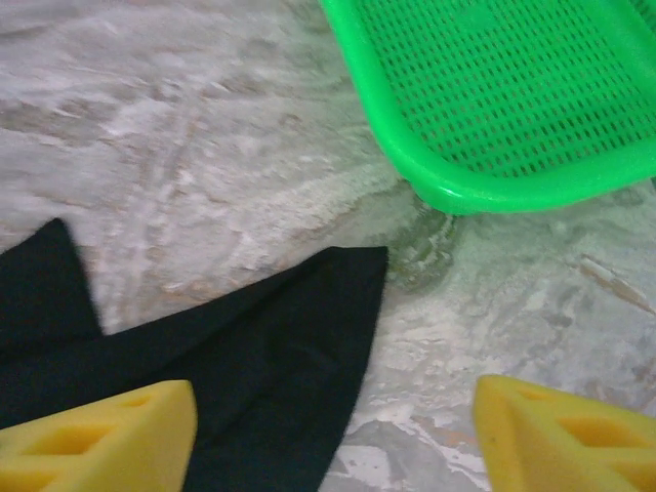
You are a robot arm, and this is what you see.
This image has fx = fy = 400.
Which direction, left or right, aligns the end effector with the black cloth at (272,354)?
Left

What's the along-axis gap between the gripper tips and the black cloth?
~12.1 centimeters

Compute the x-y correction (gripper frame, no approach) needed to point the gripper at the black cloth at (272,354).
Left 3.5 centimeters; down 9.0 centimeters

